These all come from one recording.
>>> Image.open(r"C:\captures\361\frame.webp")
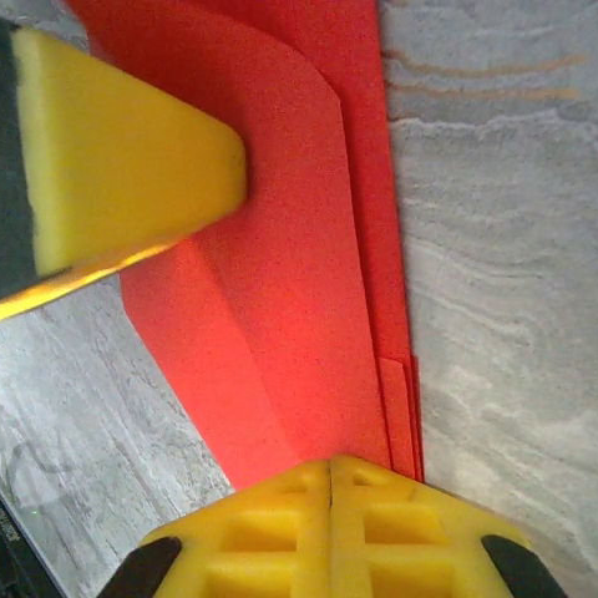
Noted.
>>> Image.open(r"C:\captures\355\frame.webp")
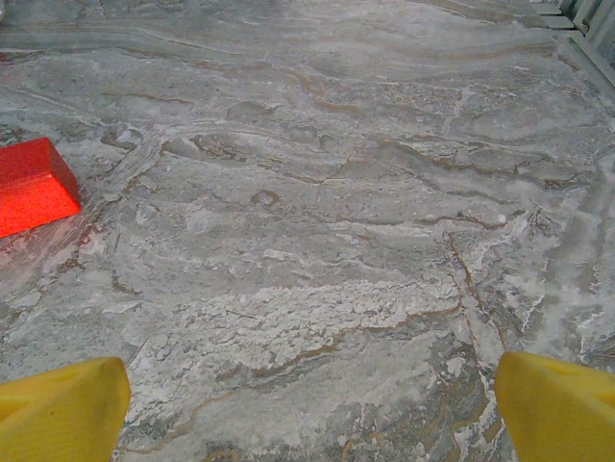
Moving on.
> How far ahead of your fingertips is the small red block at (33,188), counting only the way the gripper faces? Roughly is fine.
4 in
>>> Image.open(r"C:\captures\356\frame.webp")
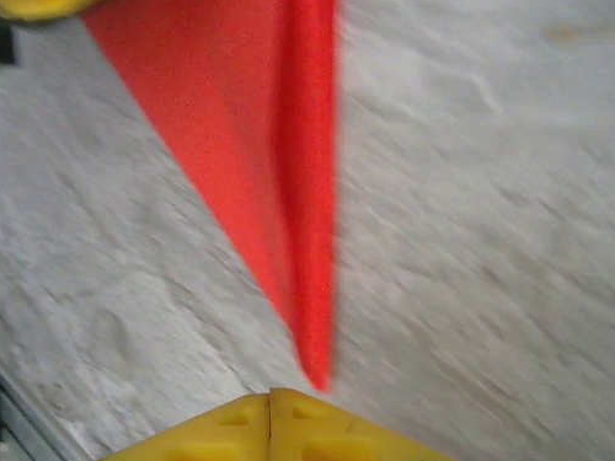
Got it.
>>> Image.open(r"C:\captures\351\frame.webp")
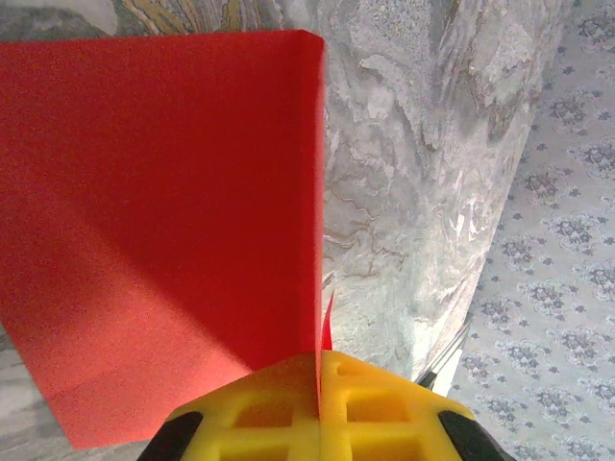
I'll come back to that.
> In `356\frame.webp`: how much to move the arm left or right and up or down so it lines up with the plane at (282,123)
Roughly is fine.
0 in to the right, 2 in up
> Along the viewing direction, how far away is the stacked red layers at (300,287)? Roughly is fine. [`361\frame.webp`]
4 in
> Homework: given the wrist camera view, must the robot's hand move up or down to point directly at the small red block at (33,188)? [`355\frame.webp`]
Up
